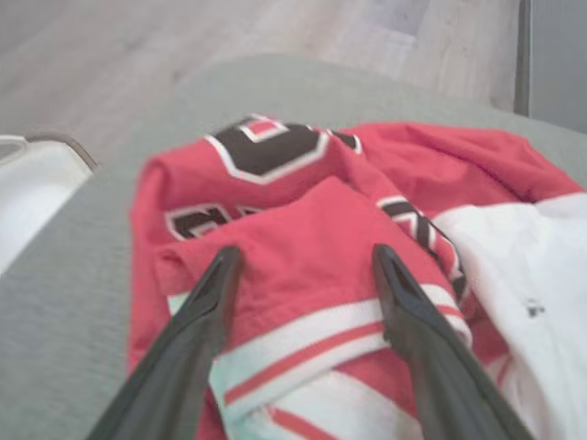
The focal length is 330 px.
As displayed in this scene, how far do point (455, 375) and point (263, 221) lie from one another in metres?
0.067

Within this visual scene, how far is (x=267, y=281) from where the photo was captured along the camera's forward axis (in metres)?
0.099

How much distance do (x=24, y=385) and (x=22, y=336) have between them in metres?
0.022

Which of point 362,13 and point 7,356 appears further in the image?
point 362,13

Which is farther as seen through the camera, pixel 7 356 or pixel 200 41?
pixel 200 41

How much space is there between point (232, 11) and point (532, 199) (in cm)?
103.7

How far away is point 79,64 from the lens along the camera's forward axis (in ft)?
2.672

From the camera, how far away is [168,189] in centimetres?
11.2

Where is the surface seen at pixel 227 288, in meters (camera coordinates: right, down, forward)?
(-0.017, 0.017, 0.085)

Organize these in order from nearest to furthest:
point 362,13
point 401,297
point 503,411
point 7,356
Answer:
point 503,411, point 401,297, point 7,356, point 362,13

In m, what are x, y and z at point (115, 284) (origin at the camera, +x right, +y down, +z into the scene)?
(-0.083, 0.030, 0.155)

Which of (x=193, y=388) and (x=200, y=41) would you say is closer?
(x=193, y=388)

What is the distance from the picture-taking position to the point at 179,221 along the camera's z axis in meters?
0.116

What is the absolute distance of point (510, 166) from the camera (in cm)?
16.9

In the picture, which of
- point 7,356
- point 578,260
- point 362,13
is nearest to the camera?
point 578,260

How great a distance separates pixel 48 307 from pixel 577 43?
783 millimetres

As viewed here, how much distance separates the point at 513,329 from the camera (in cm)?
9.5

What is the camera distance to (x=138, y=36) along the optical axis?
880 mm

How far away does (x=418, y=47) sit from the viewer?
0.918 m

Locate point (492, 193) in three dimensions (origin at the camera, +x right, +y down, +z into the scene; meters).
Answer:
(0.104, -0.014, 0.170)

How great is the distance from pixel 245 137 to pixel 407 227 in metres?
0.065

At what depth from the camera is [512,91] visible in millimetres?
842
